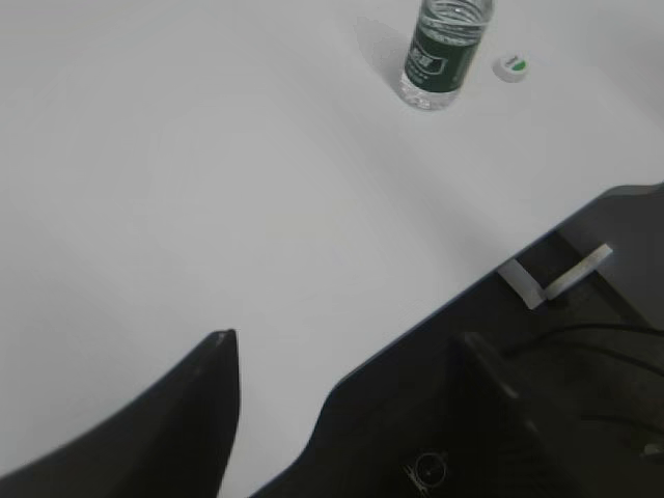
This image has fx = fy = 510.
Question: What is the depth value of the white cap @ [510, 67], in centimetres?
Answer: Close to 50.9 cm.

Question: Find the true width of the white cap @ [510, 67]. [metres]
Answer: Close to 0.034 m.

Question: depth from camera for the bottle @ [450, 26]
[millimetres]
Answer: About 417 mm.

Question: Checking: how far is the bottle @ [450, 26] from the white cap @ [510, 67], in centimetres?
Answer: Around 12.2 cm.

